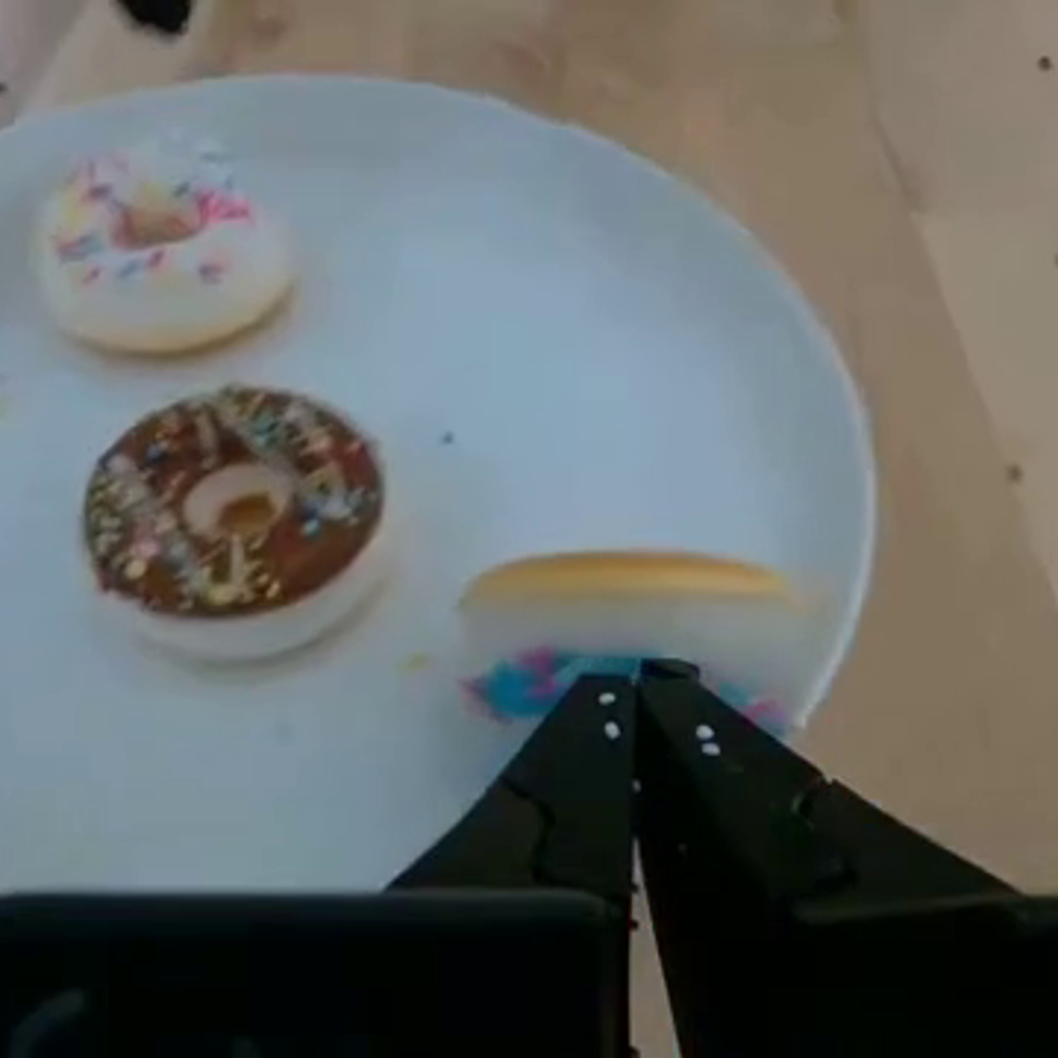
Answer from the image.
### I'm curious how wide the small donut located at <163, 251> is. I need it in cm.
~4 cm.

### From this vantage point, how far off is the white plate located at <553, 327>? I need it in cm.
~20 cm.

